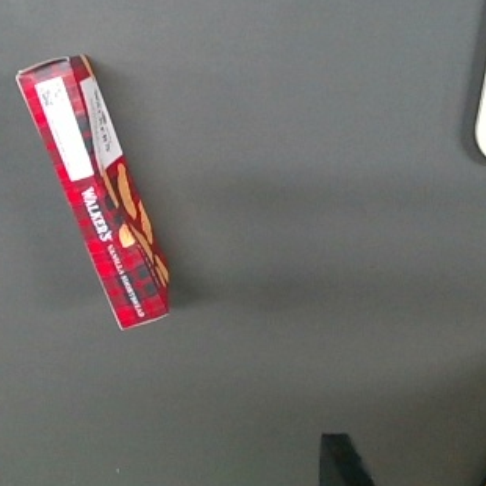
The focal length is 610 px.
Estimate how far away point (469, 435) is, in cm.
64.7
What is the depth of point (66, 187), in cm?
45.2
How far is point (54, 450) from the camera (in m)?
0.65
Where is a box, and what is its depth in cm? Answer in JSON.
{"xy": [61, 94], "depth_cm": 43.2}
